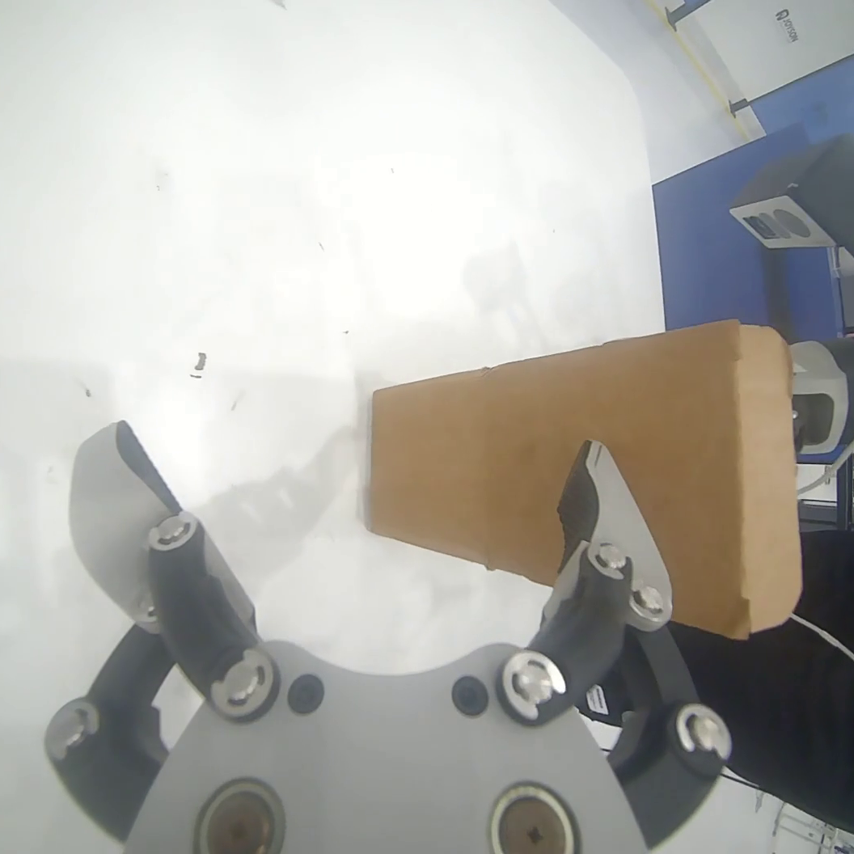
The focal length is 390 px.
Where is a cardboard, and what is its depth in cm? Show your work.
Location: (471, 461)
Edges: (370, 496), (795, 476)
Apparent size = √((795 - 370)² + (496 - 476)²) = 425 px
Real size ≈ 16.6 cm
Depth = focal length · real size / apparent size = 390 · 16.6 / 425 = 15.2 cm
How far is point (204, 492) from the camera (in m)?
0.169
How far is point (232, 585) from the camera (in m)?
0.079
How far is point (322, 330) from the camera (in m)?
0.206
